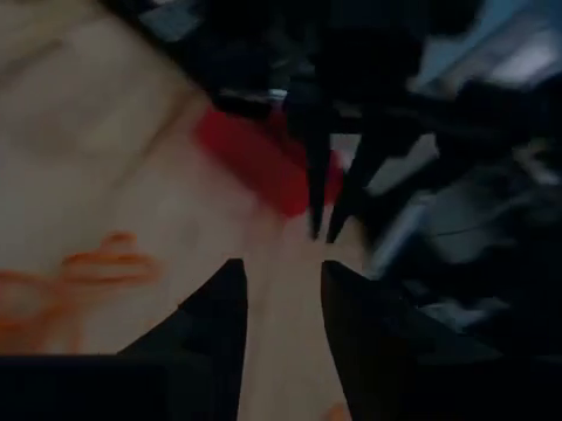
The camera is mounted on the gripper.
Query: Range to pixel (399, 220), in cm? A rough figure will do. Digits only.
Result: 57
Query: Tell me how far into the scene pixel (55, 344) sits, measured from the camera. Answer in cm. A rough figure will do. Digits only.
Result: 23
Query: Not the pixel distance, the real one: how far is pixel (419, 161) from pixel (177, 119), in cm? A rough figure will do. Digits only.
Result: 36
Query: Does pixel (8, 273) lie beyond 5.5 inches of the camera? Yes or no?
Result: yes
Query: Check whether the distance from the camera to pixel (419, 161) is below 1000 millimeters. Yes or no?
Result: yes
